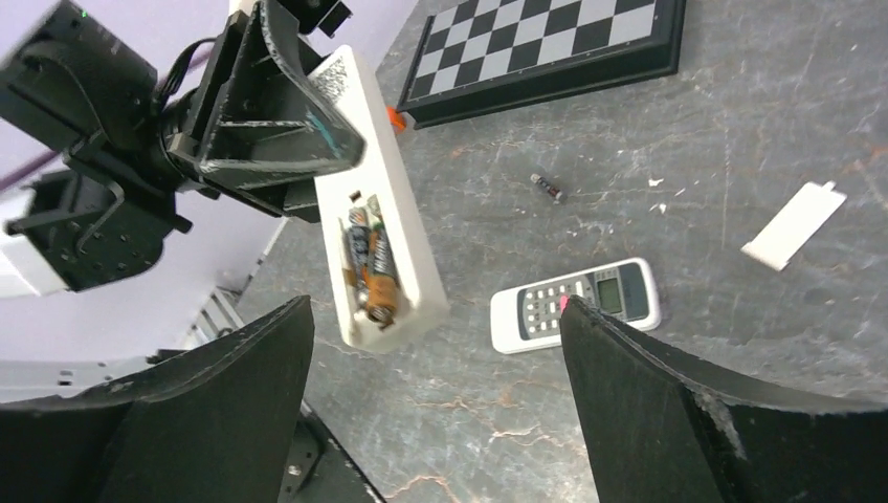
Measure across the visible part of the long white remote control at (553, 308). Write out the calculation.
Real size ~ 13.1 cm
Edges: (491, 320), (655, 291)
Size in the image = sqrt((655 - 491)**2 + (320 - 291)**2) = 167 px
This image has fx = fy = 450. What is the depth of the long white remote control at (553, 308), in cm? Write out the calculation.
Depth = focal length * real size / size in the image = 450 * 13.1 / 167 = 35.3 cm
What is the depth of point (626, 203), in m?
0.37
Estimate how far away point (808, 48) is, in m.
0.34
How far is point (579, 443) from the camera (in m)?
0.32
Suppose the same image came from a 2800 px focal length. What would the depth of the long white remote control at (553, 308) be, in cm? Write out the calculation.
Depth = focal length * real size / size in the image = 2800 * 13.1 / 167 = 219.6 cm
